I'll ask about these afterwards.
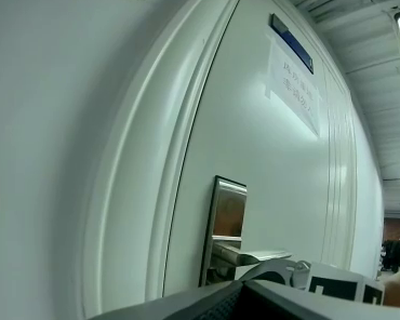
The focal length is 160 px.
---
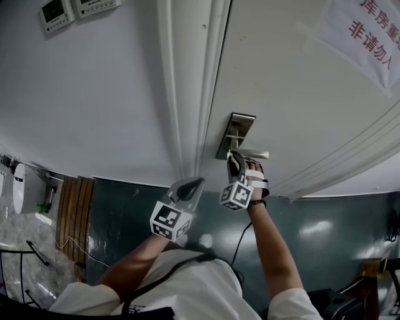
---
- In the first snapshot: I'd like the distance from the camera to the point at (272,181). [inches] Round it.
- Close to 14 inches.
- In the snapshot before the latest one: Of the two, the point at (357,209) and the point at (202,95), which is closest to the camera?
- The closer one is the point at (202,95).
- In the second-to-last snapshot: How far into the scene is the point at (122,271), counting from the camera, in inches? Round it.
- Depth: 7 inches.
